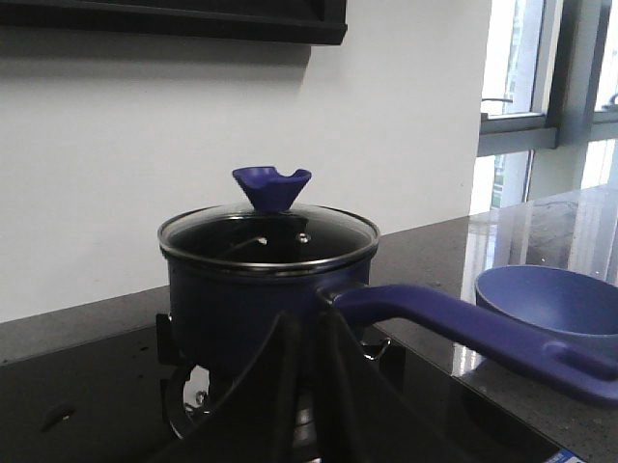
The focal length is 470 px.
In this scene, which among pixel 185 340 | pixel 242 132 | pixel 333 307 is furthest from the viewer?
pixel 242 132

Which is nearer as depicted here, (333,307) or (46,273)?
(333,307)

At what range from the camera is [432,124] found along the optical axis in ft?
2.647

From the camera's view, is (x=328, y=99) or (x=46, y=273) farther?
(x=328, y=99)

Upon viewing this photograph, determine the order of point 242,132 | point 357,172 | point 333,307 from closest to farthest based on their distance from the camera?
point 333,307 < point 242,132 < point 357,172

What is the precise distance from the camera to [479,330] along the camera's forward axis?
0.229 meters

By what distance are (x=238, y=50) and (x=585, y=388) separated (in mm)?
521

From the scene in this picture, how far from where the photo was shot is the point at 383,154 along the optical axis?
762mm

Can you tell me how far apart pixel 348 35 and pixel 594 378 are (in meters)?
0.577

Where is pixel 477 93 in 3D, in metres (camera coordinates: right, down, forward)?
(0.299, -0.213, 0.853)

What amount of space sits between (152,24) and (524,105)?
1509 mm

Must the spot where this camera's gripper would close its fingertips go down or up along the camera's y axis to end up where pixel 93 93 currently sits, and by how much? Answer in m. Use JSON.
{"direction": "up", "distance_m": 0.160}

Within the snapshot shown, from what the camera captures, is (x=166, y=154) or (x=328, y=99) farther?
(x=328, y=99)

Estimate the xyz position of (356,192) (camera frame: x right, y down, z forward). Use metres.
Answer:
(0.074, -0.031, 0.749)

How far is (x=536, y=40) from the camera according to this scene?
5.243 ft

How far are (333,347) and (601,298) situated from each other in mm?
493

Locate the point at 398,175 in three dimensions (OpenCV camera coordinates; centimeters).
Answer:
(14.8, -6.2, 79.1)

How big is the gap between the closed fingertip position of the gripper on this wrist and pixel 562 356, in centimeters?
14.2

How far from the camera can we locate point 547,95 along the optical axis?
63.79 inches

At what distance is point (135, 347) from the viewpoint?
0.473 m

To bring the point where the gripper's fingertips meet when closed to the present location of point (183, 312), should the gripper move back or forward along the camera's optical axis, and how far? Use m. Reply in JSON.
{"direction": "forward", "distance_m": 0.216}

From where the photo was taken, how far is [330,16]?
0.561m

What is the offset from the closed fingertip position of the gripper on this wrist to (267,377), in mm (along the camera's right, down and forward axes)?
(-7, -5, -35)

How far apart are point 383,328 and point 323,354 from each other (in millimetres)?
451

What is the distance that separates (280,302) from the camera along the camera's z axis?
305 millimetres

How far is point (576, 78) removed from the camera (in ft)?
5.222

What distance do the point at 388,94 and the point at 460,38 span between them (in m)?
0.174
